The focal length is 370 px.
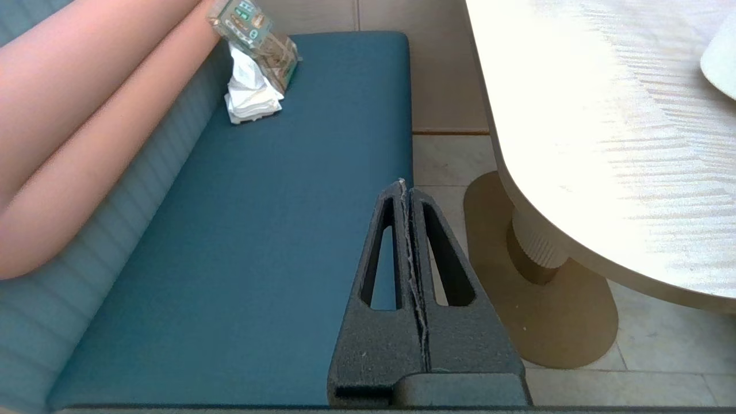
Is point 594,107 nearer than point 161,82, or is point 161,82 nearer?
point 594,107

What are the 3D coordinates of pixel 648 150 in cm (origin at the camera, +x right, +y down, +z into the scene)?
(28.4, -6.1, 37.9)

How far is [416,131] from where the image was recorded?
174.9 cm

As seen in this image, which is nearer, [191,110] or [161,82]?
[161,82]

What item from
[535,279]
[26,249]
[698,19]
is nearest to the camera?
[26,249]

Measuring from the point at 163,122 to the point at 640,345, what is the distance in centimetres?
135.9

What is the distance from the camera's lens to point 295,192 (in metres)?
0.800

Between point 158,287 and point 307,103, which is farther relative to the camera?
point 307,103

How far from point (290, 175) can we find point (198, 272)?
0.286 meters

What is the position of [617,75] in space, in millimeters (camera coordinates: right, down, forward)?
(320, -175, 480)

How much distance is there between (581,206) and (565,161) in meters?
0.063

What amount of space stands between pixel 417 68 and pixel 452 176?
1.514 feet

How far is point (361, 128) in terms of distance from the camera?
0.950m

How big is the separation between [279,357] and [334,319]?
0.098 meters

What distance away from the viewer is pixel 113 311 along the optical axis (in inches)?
24.58

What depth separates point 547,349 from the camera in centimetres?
101.9

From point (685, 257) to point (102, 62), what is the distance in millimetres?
829

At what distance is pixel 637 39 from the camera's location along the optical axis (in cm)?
54.6

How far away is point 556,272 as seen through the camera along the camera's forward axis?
1170mm

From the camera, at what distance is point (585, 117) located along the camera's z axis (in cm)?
42.0

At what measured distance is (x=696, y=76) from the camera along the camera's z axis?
1.542 ft

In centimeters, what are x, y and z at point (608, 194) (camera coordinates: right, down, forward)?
(21.8, -1.5, 33.9)

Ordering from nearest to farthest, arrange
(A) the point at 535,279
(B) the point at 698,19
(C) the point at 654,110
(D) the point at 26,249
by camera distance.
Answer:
1. (C) the point at 654,110
2. (D) the point at 26,249
3. (B) the point at 698,19
4. (A) the point at 535,279
